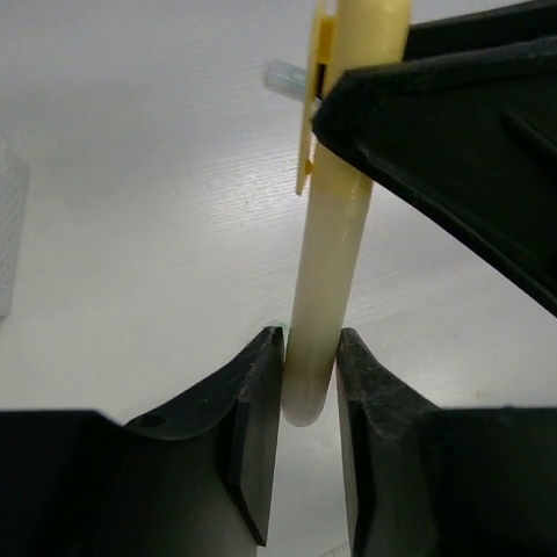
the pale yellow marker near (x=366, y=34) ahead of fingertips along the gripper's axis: 0.4 in
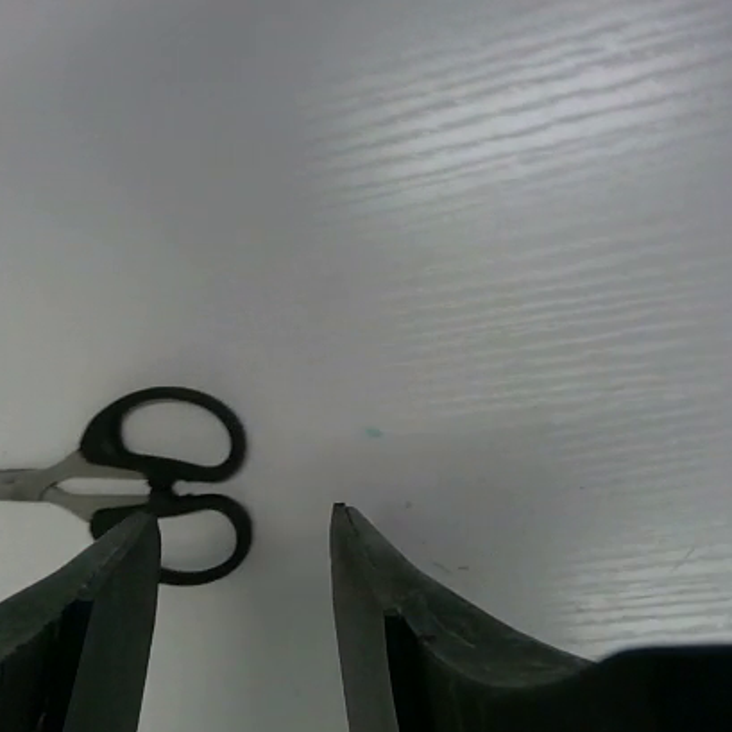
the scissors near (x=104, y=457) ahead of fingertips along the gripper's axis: 2.0 in
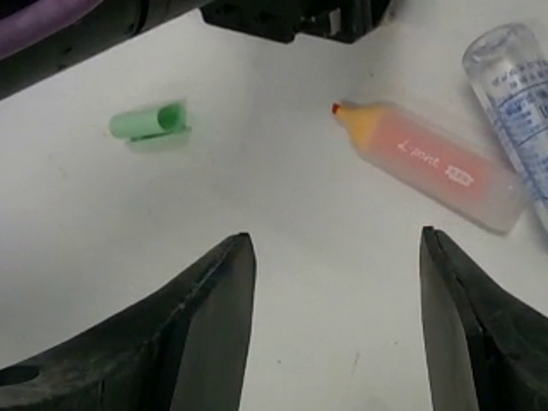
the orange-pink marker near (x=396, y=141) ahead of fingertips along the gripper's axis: 4.6 in
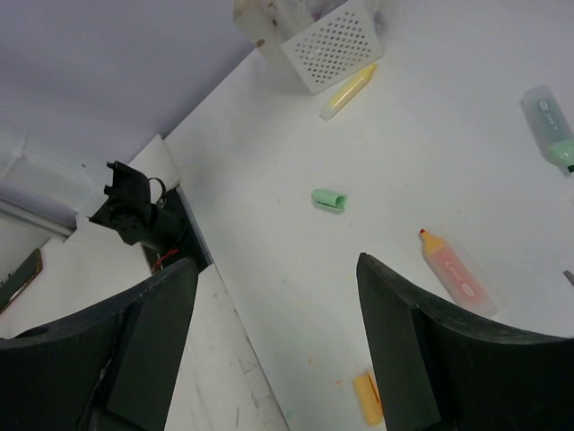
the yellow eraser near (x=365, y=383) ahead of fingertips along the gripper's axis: 0.4 in
